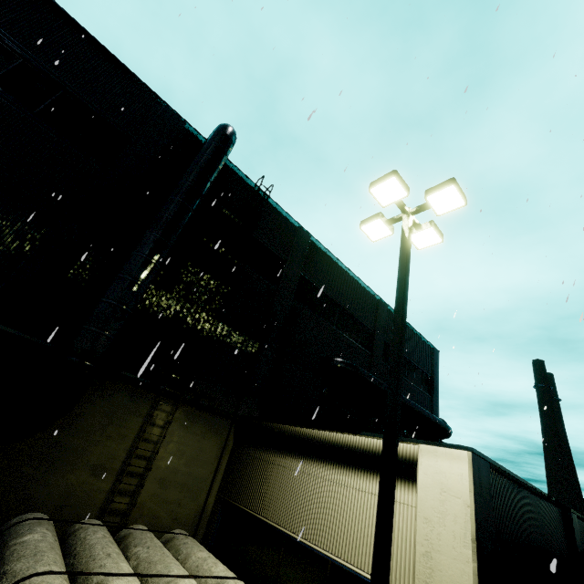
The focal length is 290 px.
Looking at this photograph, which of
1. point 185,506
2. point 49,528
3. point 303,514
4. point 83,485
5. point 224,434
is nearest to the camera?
point 49,528

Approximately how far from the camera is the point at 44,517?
591 centimetres

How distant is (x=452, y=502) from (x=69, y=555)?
23.0 feet

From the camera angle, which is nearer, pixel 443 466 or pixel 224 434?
pixel 443 466

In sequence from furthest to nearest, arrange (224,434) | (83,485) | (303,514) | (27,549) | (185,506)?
(224,434), (185,506), (83,485), (303,514), (27,549)

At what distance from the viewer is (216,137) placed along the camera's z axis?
11.8m

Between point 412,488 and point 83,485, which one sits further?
point 83,485

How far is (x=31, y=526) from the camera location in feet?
17.6

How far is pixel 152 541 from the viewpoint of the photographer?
6348 mm

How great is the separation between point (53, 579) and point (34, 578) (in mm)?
229

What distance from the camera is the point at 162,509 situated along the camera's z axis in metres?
8.94

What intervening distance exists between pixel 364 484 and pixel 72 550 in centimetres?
588

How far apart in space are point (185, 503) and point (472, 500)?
8500 millimetres

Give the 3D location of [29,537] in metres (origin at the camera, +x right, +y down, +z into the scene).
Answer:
(-4.49, 4.20, 4.99)

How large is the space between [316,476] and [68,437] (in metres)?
6.70

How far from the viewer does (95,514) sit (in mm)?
7879

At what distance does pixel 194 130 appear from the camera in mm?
12680

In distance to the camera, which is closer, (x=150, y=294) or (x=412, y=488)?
(x=412, y=488)

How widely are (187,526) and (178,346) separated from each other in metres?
5.69

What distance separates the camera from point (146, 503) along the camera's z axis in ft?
28.5

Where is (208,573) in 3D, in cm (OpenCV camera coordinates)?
(-168, 566, 587)

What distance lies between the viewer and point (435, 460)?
564 centimetres

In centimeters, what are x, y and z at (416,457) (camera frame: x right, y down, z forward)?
(261, 347, 611)
